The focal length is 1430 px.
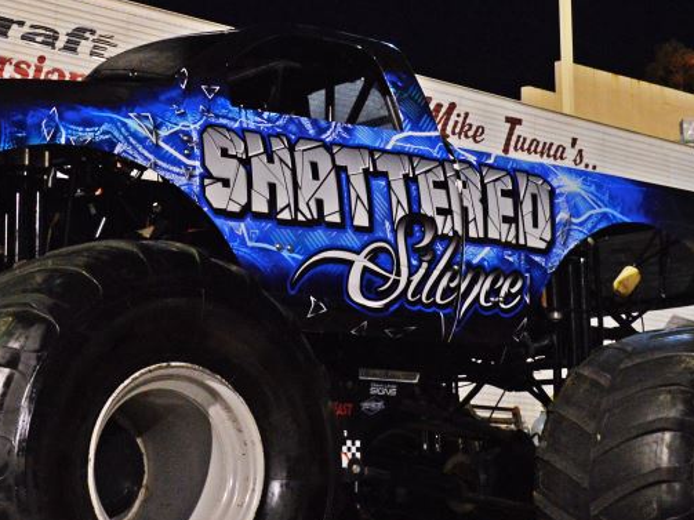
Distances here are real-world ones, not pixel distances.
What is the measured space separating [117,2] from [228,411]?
363 inches

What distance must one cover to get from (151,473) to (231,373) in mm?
527

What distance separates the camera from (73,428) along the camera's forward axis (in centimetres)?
445

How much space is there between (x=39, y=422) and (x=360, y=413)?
343 centimetres

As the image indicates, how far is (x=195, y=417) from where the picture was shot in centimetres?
516

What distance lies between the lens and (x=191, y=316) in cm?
491

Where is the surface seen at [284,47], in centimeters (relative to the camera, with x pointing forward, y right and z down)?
(710, -31, -106)

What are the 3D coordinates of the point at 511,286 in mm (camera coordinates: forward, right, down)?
(7335, 828, 133)

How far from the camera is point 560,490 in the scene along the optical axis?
631cm

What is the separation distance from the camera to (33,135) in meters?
5.48

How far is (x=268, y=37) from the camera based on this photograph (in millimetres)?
6949

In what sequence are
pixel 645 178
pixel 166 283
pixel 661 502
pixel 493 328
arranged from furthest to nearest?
1. pixel 645 178
2. pixel 493 328
3. pixel 661 502
4. pixel 166 283

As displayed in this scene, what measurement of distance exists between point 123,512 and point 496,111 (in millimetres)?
12003

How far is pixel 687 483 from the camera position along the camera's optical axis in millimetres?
6124

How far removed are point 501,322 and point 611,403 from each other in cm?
101

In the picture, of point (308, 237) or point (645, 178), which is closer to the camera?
point (308, 237)

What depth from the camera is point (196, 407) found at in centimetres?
512

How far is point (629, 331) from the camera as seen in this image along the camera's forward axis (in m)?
8.46

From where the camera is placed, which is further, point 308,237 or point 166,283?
point 308,237

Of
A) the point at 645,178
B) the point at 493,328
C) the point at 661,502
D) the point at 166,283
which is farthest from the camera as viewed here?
the point at 645,178

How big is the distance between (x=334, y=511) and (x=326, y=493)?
8 centimetres

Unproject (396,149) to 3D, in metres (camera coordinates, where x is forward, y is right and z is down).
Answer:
(6.97, 0.24, -0.54)
